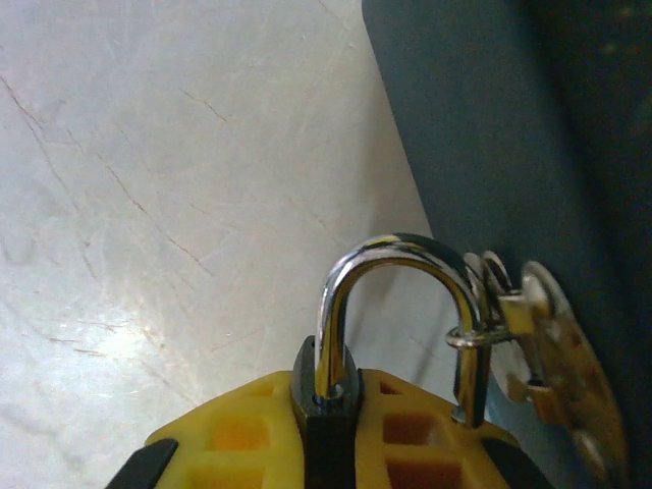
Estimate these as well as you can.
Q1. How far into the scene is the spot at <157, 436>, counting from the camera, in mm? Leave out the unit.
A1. 65

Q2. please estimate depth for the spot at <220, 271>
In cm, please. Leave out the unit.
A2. 11.1

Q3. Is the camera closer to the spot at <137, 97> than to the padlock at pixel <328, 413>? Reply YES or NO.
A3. NO

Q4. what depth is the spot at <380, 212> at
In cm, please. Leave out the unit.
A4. 10.7

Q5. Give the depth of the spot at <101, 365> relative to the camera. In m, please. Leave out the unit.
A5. 0.115

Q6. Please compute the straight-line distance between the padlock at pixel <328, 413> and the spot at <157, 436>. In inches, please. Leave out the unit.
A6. 1.1

